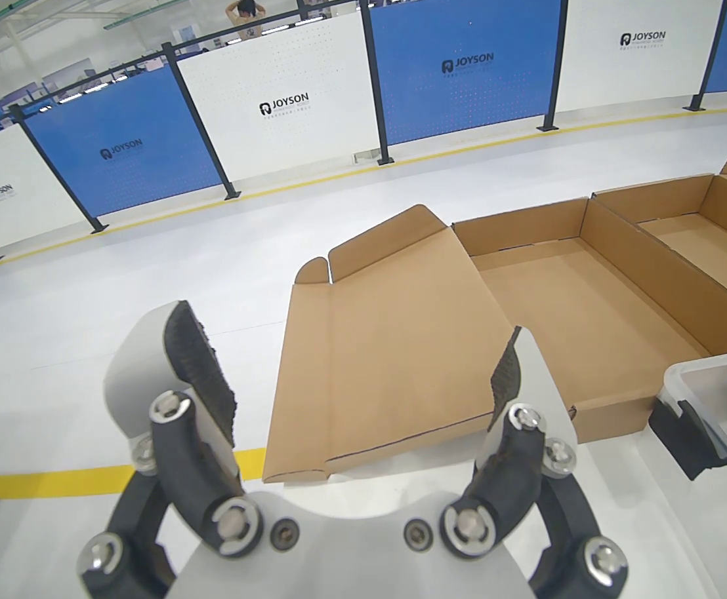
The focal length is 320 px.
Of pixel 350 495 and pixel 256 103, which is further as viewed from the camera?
pixel 256 103

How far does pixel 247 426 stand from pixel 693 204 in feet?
4.004

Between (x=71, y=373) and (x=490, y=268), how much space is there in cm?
186.4

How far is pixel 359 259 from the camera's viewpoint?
19.82 inches

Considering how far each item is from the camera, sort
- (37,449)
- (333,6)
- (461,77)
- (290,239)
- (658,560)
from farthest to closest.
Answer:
(461,77) → (333,6) → (290,239) → (37,449) → (658,560)

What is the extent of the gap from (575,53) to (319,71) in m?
2.009

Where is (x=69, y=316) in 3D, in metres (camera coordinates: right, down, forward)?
(-1.761, 0.100, 1.747)

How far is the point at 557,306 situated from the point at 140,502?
1.473 feet

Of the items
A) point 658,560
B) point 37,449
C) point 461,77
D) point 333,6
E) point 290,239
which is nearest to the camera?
point 658,560

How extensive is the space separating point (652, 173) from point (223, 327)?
2582 millimetres

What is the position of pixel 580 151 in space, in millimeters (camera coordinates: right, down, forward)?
(1530, -1044, 2219)

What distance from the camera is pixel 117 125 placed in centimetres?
235.9

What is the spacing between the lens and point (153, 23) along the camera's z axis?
263.9 centimetres

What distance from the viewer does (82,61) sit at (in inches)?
106.05

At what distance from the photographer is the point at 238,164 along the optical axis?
2678 millimetres

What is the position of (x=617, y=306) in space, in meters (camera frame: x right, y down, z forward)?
(0.312, 0.008, 0.382)

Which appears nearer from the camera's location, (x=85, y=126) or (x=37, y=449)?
(x=37, y=449)

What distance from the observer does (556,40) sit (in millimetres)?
2334

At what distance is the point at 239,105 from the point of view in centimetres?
240.9

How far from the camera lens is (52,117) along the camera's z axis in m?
2.243

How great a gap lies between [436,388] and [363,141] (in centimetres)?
278.5

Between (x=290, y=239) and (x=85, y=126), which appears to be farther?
(x=85, y=126)

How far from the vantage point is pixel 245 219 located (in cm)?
230.8
